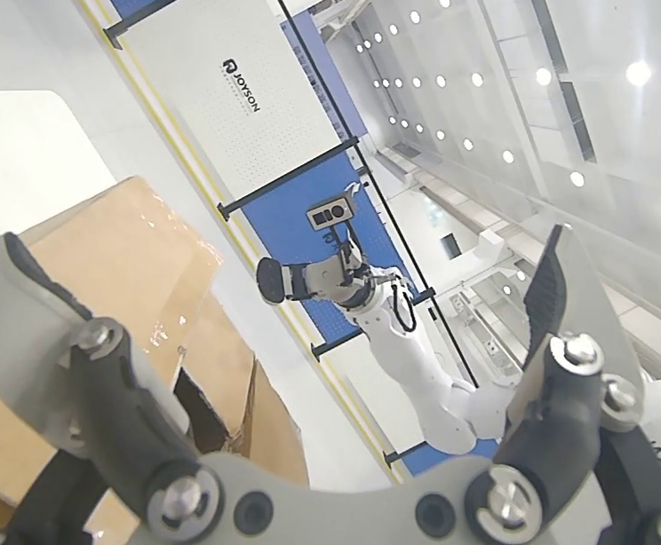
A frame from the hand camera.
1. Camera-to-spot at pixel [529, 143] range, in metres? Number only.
6.38
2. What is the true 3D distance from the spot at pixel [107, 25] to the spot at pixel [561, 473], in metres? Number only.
3.39
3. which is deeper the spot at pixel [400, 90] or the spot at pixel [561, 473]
spot at pixel [400, 90]
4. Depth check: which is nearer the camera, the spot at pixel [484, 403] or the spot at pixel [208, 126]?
spot at pixel [484, 403]
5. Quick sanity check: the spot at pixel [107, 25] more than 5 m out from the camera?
No.
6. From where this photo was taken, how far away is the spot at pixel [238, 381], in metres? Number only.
0.44
